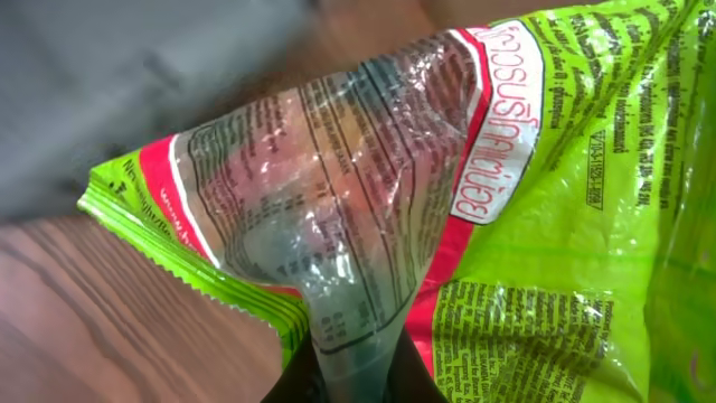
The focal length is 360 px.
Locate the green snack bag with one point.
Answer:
(537, 224)

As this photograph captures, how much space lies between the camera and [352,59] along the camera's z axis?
529 mm

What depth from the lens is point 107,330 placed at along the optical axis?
36.3 centimetres

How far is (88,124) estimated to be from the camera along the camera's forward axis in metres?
0.345

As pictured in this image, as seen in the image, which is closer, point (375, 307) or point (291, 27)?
point (375, 307)

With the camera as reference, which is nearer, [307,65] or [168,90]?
[168,90]

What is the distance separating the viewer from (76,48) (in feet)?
1.133

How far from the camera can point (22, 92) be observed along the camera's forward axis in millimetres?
326

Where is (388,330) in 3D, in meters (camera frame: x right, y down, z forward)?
(0.006, 0.028, 0.078)

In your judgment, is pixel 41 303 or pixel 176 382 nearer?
pixel 41 303

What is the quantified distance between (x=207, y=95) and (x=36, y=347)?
293mm

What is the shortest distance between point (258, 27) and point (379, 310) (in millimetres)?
438

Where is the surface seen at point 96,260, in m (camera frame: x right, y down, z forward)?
(-0.266, 0.058, 0.364)

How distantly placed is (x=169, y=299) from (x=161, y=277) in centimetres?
2.6

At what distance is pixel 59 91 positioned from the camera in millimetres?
337

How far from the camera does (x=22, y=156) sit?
1.057 feet

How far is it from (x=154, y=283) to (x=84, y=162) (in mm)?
139

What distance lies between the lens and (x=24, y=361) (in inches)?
13.13
